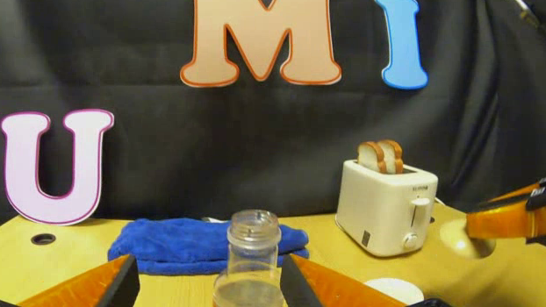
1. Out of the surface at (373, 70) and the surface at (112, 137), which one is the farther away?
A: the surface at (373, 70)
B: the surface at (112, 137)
A
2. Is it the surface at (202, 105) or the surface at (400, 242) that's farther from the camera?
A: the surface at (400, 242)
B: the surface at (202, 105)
B
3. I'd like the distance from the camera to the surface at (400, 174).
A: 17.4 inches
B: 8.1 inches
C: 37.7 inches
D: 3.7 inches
A
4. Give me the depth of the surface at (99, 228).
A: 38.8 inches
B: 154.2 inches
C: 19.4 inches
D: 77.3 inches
C
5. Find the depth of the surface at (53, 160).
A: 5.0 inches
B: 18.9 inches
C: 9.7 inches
B
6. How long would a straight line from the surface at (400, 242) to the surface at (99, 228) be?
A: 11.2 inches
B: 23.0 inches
B
